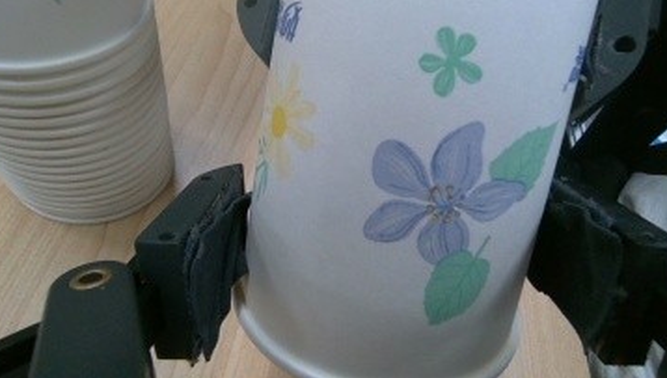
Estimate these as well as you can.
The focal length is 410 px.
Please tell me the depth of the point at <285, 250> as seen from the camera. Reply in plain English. The camera is 0.074 m from the point at <285, 250>.
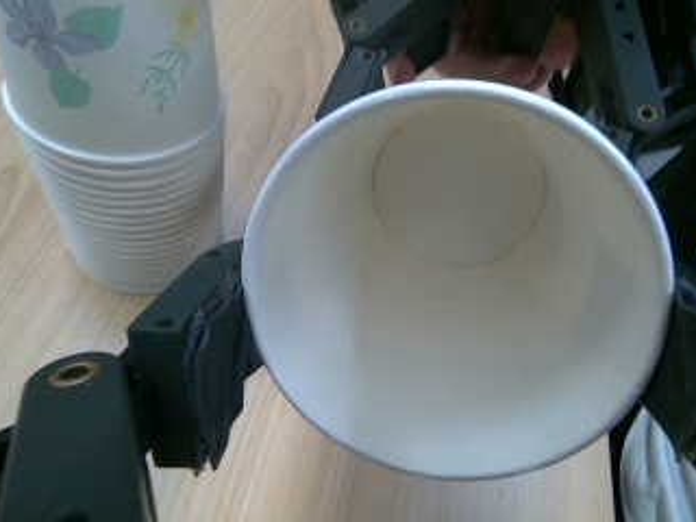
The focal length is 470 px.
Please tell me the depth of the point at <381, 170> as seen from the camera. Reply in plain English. The camera is 0.138 m from the point at <381, 170>.
